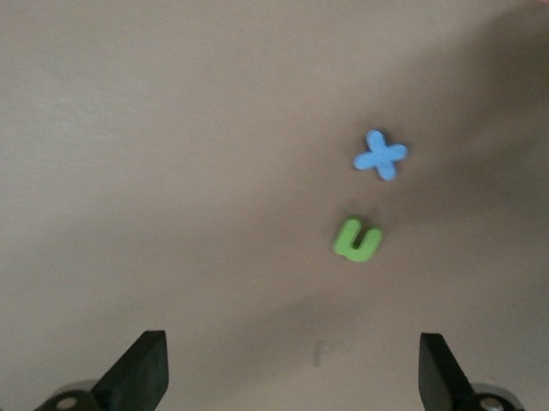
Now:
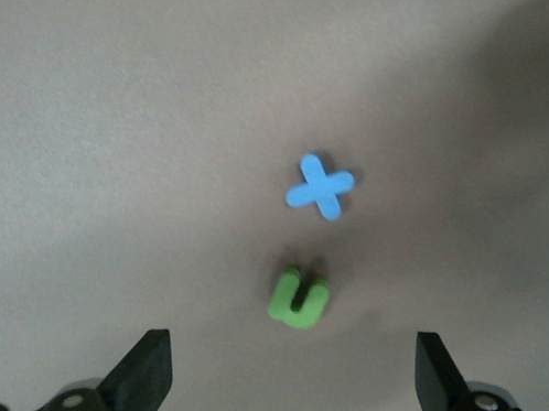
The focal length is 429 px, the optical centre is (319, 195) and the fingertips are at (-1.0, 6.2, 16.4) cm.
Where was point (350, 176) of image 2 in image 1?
[403, 148]
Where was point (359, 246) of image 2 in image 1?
[409, 200]
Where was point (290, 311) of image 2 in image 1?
[351, 248]
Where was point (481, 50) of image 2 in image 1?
[493, 48]
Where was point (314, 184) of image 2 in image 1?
[376, 153]
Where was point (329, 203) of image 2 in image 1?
[386, 167]
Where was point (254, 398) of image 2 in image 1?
[315, 316]
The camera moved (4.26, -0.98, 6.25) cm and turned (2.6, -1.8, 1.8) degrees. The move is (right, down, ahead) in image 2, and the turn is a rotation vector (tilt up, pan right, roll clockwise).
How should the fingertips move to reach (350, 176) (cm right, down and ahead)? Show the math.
In image 1: (403, 148)
Lens distortion: small
With the camera's turn undone = (403, 148) rotated by (-2.6, 1.8, -1.8) degrees = (415, 165)
Parallax in x = 415 - 350 = 65 px
Pixels from centre = 415 - 319 = 96 px
Depth = (focal length × move right - pixels from centre × move ahead) / parallax = (429 × 4.26 - 96 × 6.25) / 65 = (1827.54 - 600) / 65 = 1227.54 / 65 = 18.9 cm
Right of the camera = (x - centre x) × depth / focal length = (350 - 319) × 18.9 / 429 = 1.4 cm
Down from the camera = (y - centre y) × depth / focal length = (176 - 195) × 18.9 / 429 = -0.8 cm
Offset = (right, down, depth) - fingertips = (1.4, -0.8, 18.9) - (-1.0, 6.2, 16.4) = (2.4, -7.0, 2.5) cm
Is that point where the fingertips would close? no
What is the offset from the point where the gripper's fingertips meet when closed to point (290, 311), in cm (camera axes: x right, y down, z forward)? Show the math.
In image 1: (351, 248)
Lens distortion: small
With the camera's turn undone = (351, 248) rotated by (-2.6, 1.8, -1.8) degrees = (367, 267)
Parallax in x = 367 - 290 = 77 px
Pixels from centre = 367 - 319 = 48 px
Depth = (focal length × move right - pixels from centre × move ahead) / parallax = (429 × 4.26 - 48 × 6.25) / 77 = (1827.54 - 300) / 77 = 1527.54 / 77 = 19.8 cm
Right of the camera = (x - centre x) × depth / focal length = (290 - 319) × 19.8 / 429 = -1.3 cm
Down from the camera = (y - centre y) × depth / focal length = (311 - 195) × 19.8 / 429 = 5.4 cm
Offset = (right, down, depth) - fingertips = (-1.3, 5.4, 19.8) - (-1.0, 6.2, 16.4) = (-0.3, -0.8, 3.4) cm
Is that point where the fingertips would close? no
